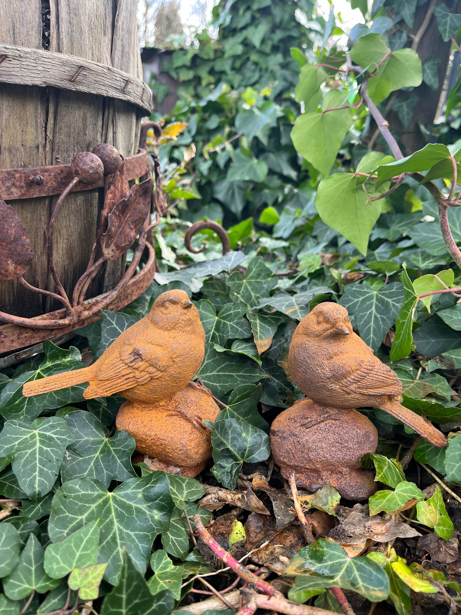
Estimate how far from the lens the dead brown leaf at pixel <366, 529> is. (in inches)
12.8 inches from the camera.
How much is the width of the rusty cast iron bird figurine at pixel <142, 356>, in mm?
I'd estimate 51 millimeters.
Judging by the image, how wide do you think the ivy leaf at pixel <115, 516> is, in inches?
I'd put it at 2.7 inches.
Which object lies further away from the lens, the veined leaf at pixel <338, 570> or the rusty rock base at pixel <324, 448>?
The farther one is the rusty rock base.
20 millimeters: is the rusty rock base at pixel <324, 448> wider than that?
Yep
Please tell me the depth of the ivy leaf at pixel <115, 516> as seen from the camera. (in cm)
Estimated at 31.5 centimeters.
